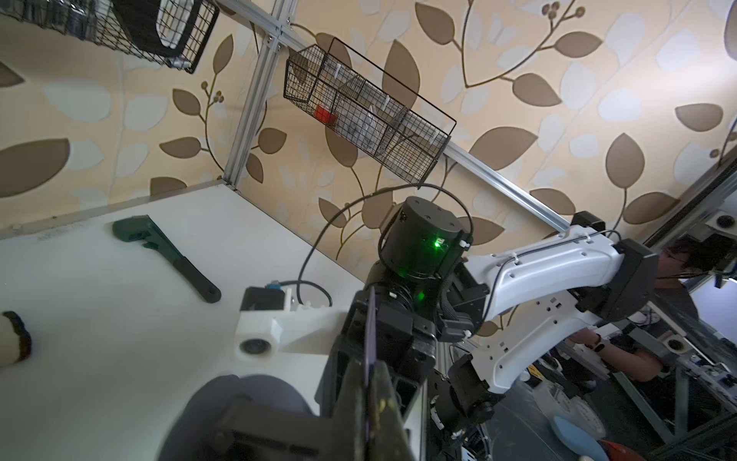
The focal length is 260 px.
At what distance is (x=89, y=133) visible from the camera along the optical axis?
0.43 meters

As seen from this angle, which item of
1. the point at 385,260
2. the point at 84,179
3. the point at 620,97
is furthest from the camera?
the point at 620,97

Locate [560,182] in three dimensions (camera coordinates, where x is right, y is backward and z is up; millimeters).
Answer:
(464, -619, 108)

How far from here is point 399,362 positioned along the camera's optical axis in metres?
0.19

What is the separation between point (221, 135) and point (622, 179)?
99.9 cm

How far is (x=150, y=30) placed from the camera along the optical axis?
283 millimetres

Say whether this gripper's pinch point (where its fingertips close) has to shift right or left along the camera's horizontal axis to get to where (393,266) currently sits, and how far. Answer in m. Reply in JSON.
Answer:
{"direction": "right", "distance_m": 0.024}

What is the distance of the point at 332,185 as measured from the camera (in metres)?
0.77

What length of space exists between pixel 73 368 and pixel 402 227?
41.7cm

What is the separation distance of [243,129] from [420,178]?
523 millimetres

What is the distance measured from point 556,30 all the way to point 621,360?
47.53 inches

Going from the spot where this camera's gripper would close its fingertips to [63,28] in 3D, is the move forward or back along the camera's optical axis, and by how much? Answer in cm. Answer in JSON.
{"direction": "forward", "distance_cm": 12.9}

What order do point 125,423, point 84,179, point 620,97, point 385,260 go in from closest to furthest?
point 385,260 < point 125,423 < point 84,179 < point 620,97

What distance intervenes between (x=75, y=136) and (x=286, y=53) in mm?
469

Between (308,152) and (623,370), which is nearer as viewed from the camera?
(308,152)

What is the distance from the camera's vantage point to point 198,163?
67.7 cm

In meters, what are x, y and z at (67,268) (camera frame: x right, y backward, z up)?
(-0.446, -0.381, -0.053)

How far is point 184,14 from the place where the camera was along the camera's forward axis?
299mm

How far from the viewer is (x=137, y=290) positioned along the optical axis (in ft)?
1.34

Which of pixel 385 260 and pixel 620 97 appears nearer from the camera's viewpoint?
pixel 385 260

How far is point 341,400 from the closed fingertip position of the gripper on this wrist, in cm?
2.3

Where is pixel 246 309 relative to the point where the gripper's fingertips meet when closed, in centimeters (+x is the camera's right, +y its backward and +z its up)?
(-8.9, -9.4, -0.4)

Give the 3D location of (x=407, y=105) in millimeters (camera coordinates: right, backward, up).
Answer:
(97, -639, 290)

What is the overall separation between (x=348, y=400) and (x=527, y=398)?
0.88m

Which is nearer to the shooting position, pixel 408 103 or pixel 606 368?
pixel 408 103

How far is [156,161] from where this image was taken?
0.56m

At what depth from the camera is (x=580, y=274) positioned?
0.32 m
